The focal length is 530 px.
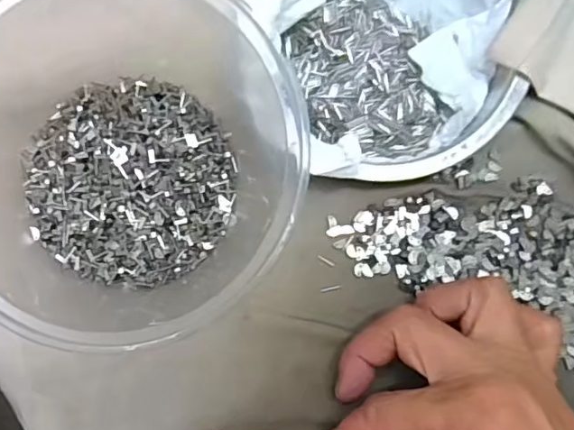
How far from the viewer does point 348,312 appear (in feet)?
0.848

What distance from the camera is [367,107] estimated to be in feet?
0.902

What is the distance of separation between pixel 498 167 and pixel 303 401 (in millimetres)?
141

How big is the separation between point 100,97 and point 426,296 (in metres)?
0.175

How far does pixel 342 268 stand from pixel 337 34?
0.112m

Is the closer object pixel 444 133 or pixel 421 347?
pixel 421 347

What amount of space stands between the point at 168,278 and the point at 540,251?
0.562 ft

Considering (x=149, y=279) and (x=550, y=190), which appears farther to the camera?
(x=550, y=190)

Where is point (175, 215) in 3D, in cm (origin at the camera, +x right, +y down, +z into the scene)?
(-5.4, 0.0, 24.9)

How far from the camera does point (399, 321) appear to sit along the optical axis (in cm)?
23.6

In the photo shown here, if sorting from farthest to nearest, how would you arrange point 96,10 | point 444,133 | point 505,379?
point 444,133 > point 96,10 > point 505,379

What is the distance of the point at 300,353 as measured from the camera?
9.88 inches

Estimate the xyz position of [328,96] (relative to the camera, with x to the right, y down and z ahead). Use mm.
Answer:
(17, -56, 273)

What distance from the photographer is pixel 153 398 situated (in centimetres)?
23.6

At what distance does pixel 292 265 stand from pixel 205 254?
0.138ft

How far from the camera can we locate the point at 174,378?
0.780ft

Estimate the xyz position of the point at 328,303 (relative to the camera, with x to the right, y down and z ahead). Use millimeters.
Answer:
(18, 42, 258)

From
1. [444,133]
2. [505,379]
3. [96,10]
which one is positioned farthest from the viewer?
[444,133]

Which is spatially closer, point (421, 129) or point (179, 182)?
point (179, 182)

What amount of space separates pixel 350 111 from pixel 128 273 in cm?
13.2

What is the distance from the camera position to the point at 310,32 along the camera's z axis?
273mm

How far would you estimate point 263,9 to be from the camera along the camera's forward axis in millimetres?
245

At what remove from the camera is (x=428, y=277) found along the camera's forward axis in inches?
10.32
